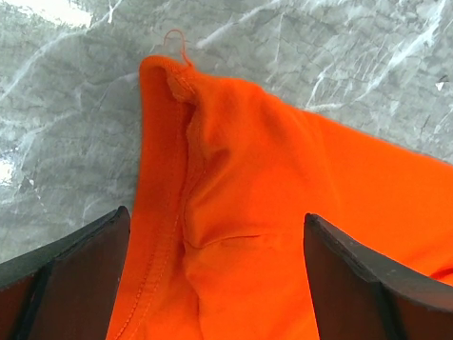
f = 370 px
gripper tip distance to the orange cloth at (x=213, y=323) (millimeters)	132
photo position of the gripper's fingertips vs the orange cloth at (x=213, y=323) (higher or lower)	higher
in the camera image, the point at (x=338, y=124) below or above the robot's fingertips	above
